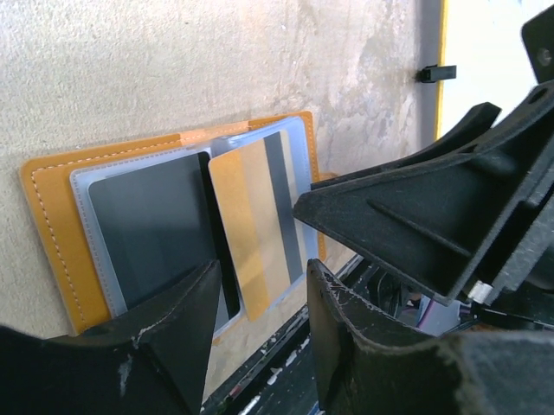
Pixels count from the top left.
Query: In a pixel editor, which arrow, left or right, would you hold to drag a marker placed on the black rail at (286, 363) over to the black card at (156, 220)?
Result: Left.
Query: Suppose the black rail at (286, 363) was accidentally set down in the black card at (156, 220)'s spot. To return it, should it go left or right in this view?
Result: Right.
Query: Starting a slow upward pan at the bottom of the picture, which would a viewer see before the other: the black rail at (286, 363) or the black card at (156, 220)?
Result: The black rail.
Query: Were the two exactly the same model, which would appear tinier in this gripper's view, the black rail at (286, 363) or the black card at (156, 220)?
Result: The black rail.
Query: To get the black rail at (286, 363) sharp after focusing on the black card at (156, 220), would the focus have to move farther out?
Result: Yes.
